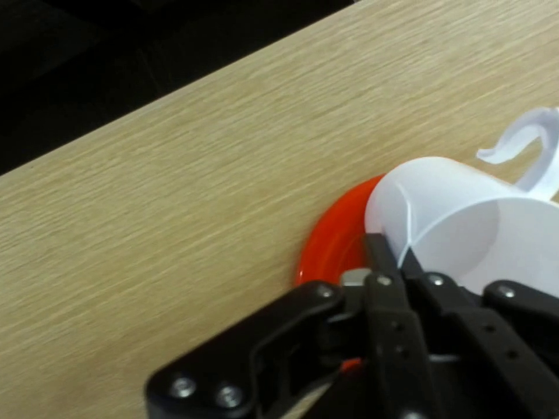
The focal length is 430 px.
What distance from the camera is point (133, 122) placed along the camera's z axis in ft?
0.797

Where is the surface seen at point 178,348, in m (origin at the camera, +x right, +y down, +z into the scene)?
(-0.062, 0.086, 0.269)

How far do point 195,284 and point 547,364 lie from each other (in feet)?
0.639

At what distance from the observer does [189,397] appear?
8.4 centimetres

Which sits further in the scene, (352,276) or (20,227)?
(20,227)

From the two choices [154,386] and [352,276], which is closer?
[154,386]

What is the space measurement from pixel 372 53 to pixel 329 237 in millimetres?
104

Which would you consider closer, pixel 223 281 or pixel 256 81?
pixel 256 81

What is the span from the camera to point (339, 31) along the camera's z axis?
229mm

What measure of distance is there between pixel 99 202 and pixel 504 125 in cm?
23.4

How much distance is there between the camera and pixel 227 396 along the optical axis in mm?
88

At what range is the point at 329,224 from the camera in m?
0.240

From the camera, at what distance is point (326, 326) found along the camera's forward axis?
0.117 meters

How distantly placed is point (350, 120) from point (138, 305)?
167 millimetres

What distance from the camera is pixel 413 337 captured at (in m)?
0.092

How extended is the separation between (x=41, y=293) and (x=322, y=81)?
207mm

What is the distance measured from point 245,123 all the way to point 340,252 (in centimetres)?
9.1

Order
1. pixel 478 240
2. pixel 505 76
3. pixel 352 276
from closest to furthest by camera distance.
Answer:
pixel 352 276, pixel 478 240, pixel 505 76

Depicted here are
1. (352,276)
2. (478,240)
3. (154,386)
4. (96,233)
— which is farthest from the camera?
(96,233)

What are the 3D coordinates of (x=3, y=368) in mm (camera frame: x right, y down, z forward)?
(-170, 98, 277)

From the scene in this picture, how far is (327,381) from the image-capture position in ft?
0.387

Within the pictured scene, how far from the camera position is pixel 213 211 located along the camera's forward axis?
0.251 metres

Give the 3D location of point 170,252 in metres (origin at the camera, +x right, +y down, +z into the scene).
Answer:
(-0.063, 0.026, 0.257)
